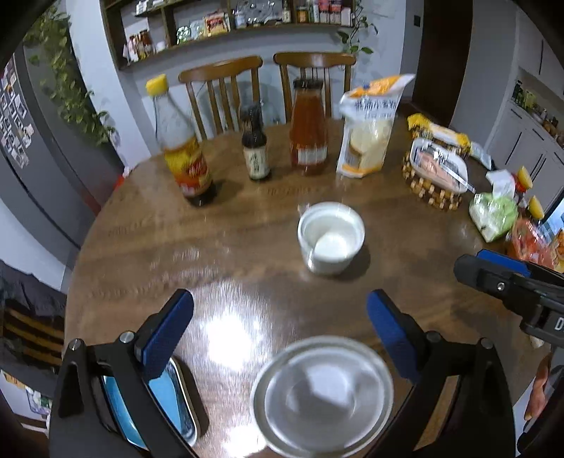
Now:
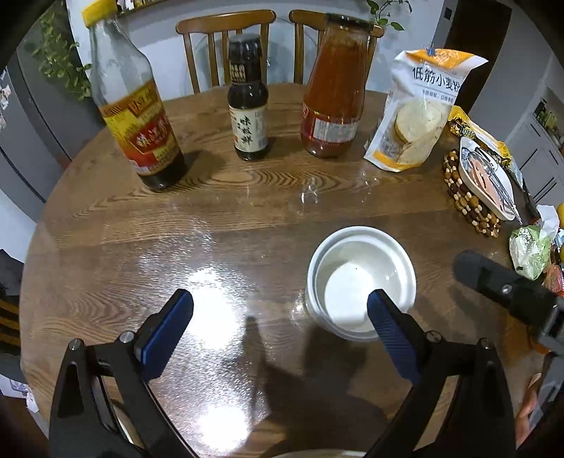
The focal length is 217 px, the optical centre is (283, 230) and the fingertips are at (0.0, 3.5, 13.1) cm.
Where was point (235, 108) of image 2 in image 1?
[247, 149]
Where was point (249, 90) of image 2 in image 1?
[254, 136]
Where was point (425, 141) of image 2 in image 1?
[374, 150]
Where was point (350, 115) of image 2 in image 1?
[320, 143]
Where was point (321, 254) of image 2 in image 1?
[303, 223]
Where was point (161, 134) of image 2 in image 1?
[203, 167]
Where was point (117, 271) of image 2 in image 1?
[172, 260]
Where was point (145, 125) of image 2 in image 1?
[194, 161]
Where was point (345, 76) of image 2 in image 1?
[311, 118]
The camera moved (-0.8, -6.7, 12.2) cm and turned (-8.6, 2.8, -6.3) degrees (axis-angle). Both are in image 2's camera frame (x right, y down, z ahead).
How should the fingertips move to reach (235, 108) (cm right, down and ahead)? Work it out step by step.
In image 1: (247, 149)
Lens distortion: too large to triangulate
Depth by eye ≈ 20.0 cm
Right of the camera ≈ -5.1 cm
Down from the camera ≈ -13.0 cm
Offset = (right, down, depth) - fingertips = (-5.1, -13.0, 20.0) - (0.0, 3.5, 13.1) = (-5.1, -16.5, 6.9) cm
Between the fingers? no
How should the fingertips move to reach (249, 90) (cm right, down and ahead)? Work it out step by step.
In image 1: (254, 136)
Lens distortion: too large to triangulate
Depth by eye ≈ 18.3 cm
Right of the camera ≈ -3.4 cm
Down from the camera ≈ -14.2 cm
Offset = (right, down, depth) - fingertips = (-3.4, -14.2, 18.3) - (0.0, 3.5, 13.1) = (-3.4, -17.7, 5.2) cm
Between the fingers? no
